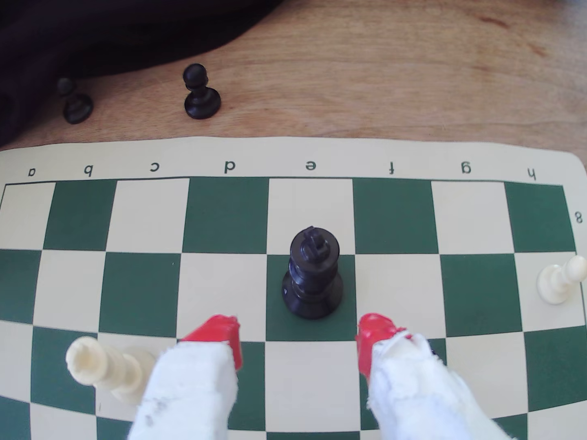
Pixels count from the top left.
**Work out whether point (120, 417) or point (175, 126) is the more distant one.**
Point (175, 126)

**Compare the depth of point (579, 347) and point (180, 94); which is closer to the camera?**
Point (579, 347)

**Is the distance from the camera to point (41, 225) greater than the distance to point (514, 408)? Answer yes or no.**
Yes

